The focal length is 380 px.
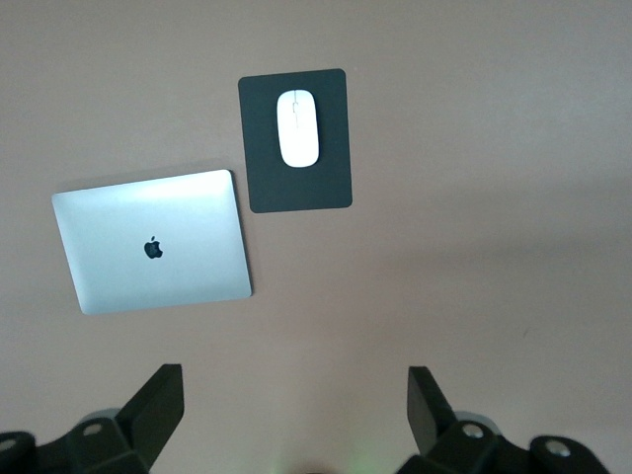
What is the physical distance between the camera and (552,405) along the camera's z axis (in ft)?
2.169

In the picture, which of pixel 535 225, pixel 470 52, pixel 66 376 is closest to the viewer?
pixel 470 52

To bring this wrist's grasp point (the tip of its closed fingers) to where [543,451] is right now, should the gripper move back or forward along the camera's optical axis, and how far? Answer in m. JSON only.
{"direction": "back", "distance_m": 0.068}

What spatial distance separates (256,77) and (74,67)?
11.20 inches

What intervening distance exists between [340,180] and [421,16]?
0.264 meters

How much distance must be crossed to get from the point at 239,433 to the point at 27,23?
2.476 ft

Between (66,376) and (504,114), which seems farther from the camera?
(66,376)

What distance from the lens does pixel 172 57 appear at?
1.899 ft

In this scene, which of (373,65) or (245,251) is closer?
(373,65)

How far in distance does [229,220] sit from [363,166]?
23.0cm

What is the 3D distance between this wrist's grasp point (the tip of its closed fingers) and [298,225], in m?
0.465

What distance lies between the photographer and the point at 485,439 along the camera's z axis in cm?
10.1

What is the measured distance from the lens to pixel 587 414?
0.662 metres

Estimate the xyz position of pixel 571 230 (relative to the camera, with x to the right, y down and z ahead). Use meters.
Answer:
(0.400, -0.017, 0.602)

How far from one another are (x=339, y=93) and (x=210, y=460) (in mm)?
692

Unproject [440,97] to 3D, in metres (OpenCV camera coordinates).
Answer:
(0.183, -0.217, 0.573)

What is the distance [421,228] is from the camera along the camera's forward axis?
0.612 m

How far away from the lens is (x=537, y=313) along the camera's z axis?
24.82 inches

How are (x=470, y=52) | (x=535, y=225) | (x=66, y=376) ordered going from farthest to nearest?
(x=66, y=376), (x=535, y=225), (x=470, y=52)

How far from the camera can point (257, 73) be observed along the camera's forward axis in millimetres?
578

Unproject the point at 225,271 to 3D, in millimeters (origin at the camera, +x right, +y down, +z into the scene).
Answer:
(-155, 49, 634)

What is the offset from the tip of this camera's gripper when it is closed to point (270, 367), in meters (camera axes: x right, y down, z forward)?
(-0.076, 0.160, 0.507)

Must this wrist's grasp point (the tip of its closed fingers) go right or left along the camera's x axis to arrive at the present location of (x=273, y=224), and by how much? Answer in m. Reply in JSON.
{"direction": "left", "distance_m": 0.064}

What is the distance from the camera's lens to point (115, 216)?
0.624 metres

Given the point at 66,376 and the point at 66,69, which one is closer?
the point at 66,69

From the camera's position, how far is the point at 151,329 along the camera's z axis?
0.667 metres

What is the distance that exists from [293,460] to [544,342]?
49.3cm
